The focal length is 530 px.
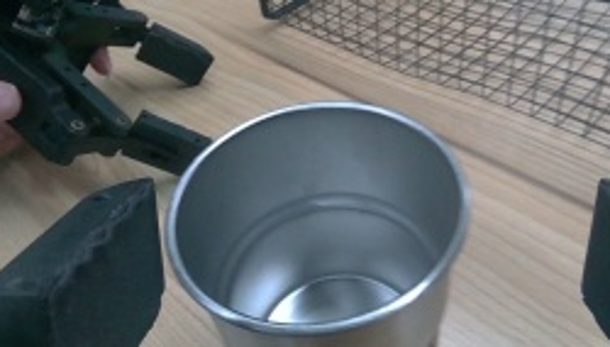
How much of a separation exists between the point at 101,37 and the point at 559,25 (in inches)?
10.69

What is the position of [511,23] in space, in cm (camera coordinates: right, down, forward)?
(13.2, -9.6, 33.3)

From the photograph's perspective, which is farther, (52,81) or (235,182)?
(52,81)

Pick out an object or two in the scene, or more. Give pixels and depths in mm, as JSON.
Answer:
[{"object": "steel cup", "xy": [323, 250], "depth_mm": 198}]

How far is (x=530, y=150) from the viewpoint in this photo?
0.252m

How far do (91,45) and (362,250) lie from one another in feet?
0.639

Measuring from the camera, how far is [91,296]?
71 millimetres

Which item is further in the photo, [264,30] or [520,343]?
[264,30]

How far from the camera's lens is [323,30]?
0.358m

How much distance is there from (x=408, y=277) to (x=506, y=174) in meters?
0.087

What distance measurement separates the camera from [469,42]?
324 mm

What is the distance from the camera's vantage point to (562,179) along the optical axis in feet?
0.774

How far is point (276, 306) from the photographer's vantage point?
0.200 m

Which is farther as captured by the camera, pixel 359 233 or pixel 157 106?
pixel 157 106

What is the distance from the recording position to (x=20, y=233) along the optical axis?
0.261 metres

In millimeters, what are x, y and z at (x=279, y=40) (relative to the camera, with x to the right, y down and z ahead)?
(-17, -89, 357)

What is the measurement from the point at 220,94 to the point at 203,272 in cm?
18.1

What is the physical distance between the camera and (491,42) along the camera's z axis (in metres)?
0.321
